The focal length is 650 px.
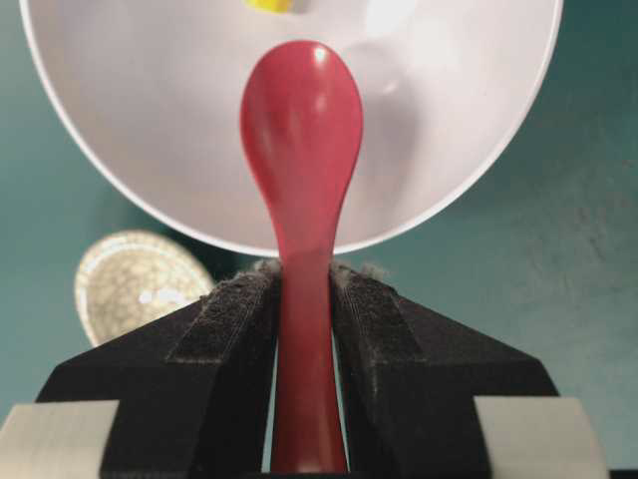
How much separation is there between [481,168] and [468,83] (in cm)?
2.9

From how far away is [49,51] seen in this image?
18.3cm

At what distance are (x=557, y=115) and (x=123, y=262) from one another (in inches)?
6.89

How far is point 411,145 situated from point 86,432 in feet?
0.519

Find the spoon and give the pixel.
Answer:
(300, 119)

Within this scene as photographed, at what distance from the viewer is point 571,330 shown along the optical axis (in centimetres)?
27.1

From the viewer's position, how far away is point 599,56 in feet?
0.738

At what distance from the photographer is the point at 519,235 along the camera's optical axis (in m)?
0.257

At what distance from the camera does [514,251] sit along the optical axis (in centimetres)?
26.1

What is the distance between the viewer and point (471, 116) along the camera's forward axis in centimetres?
19.6

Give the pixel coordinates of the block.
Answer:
(268, 5)

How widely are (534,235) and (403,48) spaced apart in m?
0.094

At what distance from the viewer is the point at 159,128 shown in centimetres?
20.6

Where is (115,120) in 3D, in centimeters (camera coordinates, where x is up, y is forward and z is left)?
(3.9, 19.5, 6.0)

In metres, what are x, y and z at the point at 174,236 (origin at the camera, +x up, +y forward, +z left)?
(0.005, 0.273, 0.059)

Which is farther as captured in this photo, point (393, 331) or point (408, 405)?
point (393, 331)

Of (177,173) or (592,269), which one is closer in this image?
(177,173)

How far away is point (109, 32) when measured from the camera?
0.647 ft

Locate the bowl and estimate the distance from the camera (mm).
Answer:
[141, 119], 202 mm

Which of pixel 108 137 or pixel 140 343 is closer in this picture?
pixel 140 343
